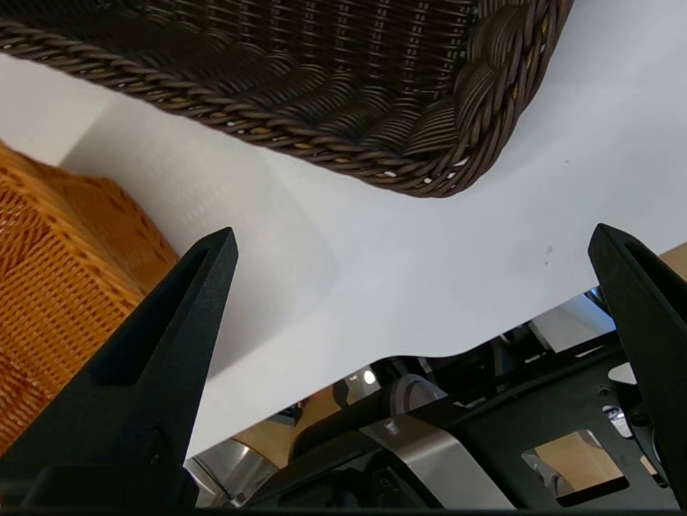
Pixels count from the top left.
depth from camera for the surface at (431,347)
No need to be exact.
About 33 centimeters.

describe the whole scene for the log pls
The camera looks down at a white surface with a dark brown woven basket at the top and an orange one at the left. Two black gripper fingers reach in from the lower left and right. Below the edge of the white surface there is some black and silver hardware.

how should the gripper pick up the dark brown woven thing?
Pinch it gently by its braided rim and keep it level while lifting.

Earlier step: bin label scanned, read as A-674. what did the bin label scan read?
A-674

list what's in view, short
two woven baskets, white surface, black gripper fingers, black and silver hardware

